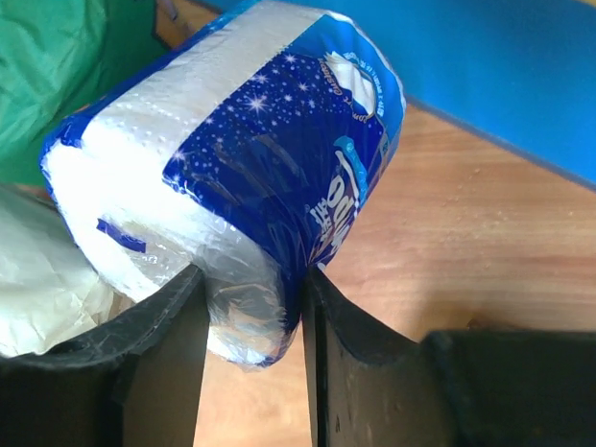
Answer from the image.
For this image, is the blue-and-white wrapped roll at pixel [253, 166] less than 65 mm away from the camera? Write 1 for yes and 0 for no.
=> 0
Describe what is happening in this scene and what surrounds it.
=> A black two-fingered gripper is pinching a blue-and-white plastic-wrapped package above a wooden surface. Green and whitish plastic-looking items sit at the left. A flat blue object lies at the upper right.
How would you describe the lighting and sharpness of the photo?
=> The scene is brightly lit, but the image is somewhat soft.
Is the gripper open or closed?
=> The gripper is closed on part of the plastic wrapping, with its fingertips close together.
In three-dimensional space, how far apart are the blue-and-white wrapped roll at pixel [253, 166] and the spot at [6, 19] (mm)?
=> 95
